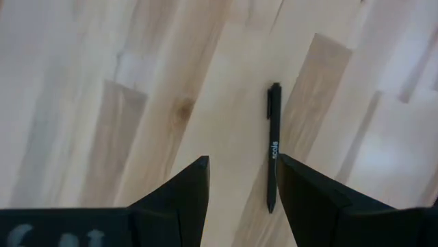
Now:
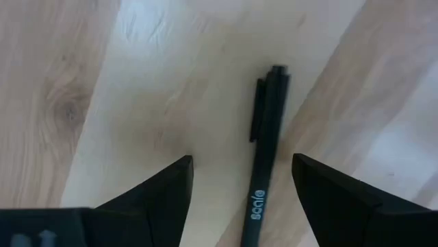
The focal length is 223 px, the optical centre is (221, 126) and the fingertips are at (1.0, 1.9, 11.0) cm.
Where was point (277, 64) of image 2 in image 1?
[275, 82]
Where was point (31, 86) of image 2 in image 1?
[168, 100]
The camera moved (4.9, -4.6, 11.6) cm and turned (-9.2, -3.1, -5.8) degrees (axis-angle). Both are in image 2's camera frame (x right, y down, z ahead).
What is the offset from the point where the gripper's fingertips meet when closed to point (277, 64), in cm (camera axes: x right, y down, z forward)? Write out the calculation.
Match in image 1: (275, 82)
Lens distortion: small
Corrected for the turn = (275, 82) rotated by (9.2, 3.1, 5.8) degrees = (297, 49)
Shift in x = 297 - 277 = 20 px
Pixels from centre = 297 - 221 = 76 px
Depth = (focal length * move right - pixels from centre * move ahead) / shift = (223 * 4.9 - 76 * 11.6) / 20 = (1092.7 - 881.6) / 20 = 211.1 / 20 = 10.6 cm
Right of the camera = (x - centre x) * depth / focal length = (277 - 221) * 10.6 / 223 = 2.7 cm
Down from the camera = (y - centre y) * depth / focal length = (64 - 126) * 10.6 / 223 = -2.9 cm
Offset = (right, down, depth) - fingertips = (2.7, -2.9, 10.6) - (1.0, 1.9, 11.0) = (1.7, -4.8, -0.4) cm
Would the fingertips close on that exact spot? no
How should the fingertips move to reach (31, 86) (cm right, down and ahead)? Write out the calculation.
Match in image 1: (168, 100)
Lens distortion: small
Corrected for the turn = (168, 100) rotated by (9.2, 3.1, 5.8) degrees = (184, 58)
Shift in x = 184 - 31 = 153 px
Pixels from centre = 184 - 221 = -37 px
Depth = (focal length * move right - pixels from centre * move ahead) / shift = (223 * 4.9 - (-37) * 11.6) / 153 = (1092.7 - (-429.2)) / 153 = 1521.9 / 153 = 9.9 cm
Right of the camera = (x - centre x) * depth / focal length = (31 - 221) * 9.9 / 223 = -8.4 cm
Down from the camera = (y - centre y) * depth / focal length = (86 - 126) * 9.9 / 223 = -1.8 cm
Offset = (right, down, depth) - fingertips = (-8.4, -1.8, 9.9) - (1.0, 1.9, 11.0) = (-9.4, -3.7, -1.1) cm
Would the fingertips close on that exact spot? no
